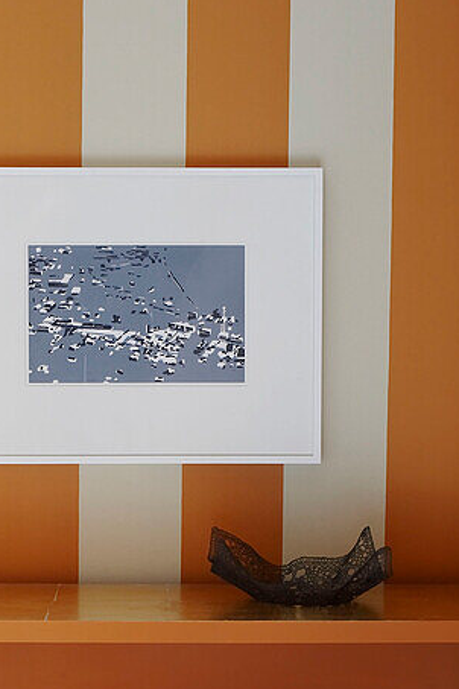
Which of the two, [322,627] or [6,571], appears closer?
[322,627]

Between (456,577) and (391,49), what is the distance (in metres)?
0.85

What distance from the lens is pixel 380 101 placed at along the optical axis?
208 cm

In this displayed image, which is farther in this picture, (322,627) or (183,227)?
(183,227)

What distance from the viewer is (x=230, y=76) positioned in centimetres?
207

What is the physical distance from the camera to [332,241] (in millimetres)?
2082

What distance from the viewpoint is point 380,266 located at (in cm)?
209

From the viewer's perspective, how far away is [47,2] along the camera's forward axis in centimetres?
205

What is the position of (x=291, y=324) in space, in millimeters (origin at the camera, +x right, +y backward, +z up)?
(97, -2054, 30)

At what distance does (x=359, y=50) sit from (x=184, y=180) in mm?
348

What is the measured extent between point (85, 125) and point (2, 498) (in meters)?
0.61

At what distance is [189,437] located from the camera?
2046mm

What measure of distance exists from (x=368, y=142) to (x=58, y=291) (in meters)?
0.55

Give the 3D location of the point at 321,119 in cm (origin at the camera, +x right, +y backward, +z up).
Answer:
(15, -208, 36)

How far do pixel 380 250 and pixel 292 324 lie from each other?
0.19 meters

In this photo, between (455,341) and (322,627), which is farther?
(455,341)

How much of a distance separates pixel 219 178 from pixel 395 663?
0.79m

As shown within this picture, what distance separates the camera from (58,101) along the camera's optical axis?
205 centimetres

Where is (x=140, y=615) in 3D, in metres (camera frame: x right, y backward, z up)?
(-0.12, -1.74, -0.37)

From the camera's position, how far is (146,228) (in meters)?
2.03

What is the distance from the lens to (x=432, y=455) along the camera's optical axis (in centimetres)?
209
